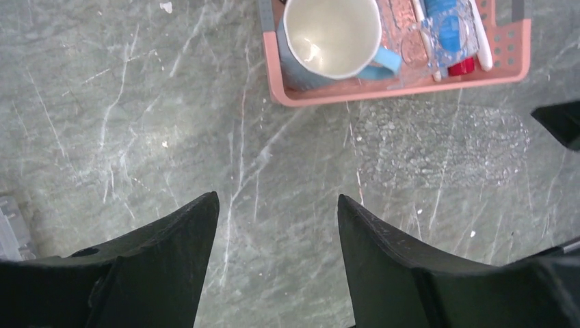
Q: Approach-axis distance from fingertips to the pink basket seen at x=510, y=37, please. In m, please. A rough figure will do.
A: 0.24 m
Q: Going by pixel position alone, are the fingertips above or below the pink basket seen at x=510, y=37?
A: below
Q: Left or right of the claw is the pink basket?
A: right
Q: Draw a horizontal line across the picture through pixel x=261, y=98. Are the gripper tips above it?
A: no
